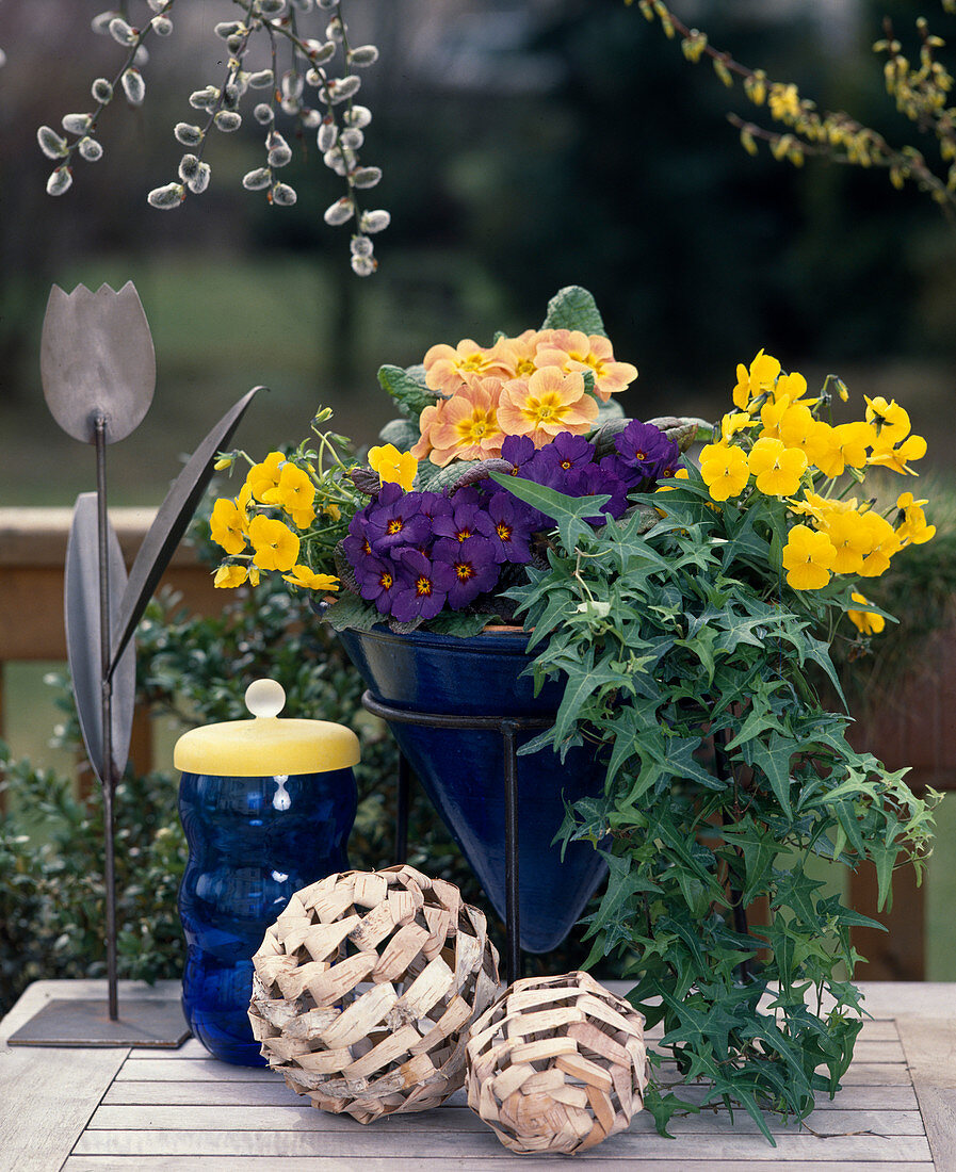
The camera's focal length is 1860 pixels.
Q: Camera-to-metal plant stand range? No need to be exact.
A: 103 cm
Q: Quick sanity check: the woven bark ball located at (373, 992) more than 200 cm out from the camera?
A: no
Q: how far away is the blue glass jar from the camera in this shot
No need to be exact.
A: 109 cm
Q: Checking: how far is the yellow lid from my camera right now? No need to be exact.
A: 107 cm
Q: Checking: how far is the metal tulip garden stake from my camera right now? No need to be exact.
A: 118 cm
